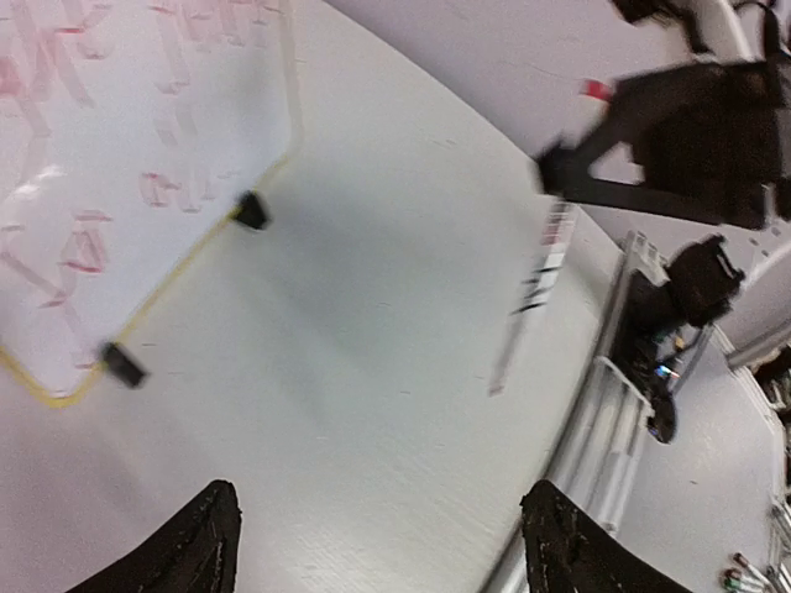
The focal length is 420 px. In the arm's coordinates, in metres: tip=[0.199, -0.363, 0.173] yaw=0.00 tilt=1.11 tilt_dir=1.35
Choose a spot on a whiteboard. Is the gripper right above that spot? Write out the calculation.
Whiteboard: at (143, 110)
Spot straight below the gripper: (270, 523)
Error right in the image ≈ -0.122 m
Error up in the image ≈ 0.172 m
Image right, in the arm's axes = (cos(yaw), sin(yaw)) = (cos(0.00), sin(0.00)) = (1.000, 0.000)
Image up, in the arm's axes = (-sin(yaw), cos(yaw)) = (0.000, 1.000)
Move = error right × image right + error up × image up = -0.122 × (1.000, 0.000) + 0.172 × (0.000, 1.000) = (-0.122, 0.172) m
Target = tip + move = (0.199, -0.363) + (-0.122, 0.172) = (0.077, -0.191) m
Length of the move = √((-0.122)² + 0.172²) = 0.211 m
Lined up (within 0.02 m)? 0.211 ≥ 0.02, so no
